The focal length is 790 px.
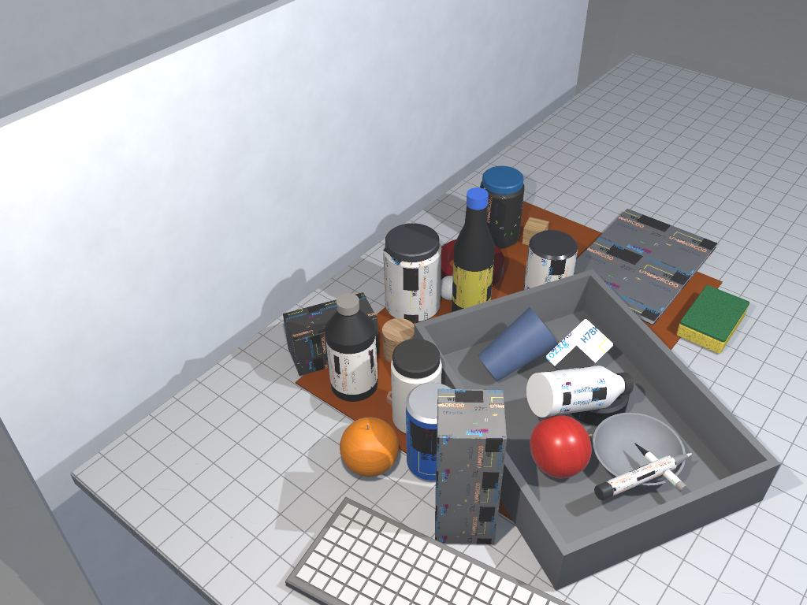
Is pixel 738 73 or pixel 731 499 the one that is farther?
pixel 738 73

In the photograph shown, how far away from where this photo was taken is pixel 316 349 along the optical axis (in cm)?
113.4

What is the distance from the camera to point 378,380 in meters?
1.149

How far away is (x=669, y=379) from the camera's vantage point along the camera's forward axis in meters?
1.085

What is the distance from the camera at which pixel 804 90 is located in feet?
11.513

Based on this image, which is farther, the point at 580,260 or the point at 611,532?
the point at 580,260

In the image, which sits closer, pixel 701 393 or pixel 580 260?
pixel 701 393

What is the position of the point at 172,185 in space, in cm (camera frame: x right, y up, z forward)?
(-33.9, 17.2, 115.7)

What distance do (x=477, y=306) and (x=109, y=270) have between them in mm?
533

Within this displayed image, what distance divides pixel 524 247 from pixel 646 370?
342mm

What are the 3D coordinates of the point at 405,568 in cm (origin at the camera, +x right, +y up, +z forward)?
(0.2, -30.7, 91.0)

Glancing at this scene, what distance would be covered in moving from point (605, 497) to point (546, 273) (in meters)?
0.384

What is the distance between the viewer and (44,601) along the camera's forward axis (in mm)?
1758

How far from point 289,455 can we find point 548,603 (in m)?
0.381

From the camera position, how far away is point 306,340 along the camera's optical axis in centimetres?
111.6

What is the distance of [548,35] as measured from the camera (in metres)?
1.880

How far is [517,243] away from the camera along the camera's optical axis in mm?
1388
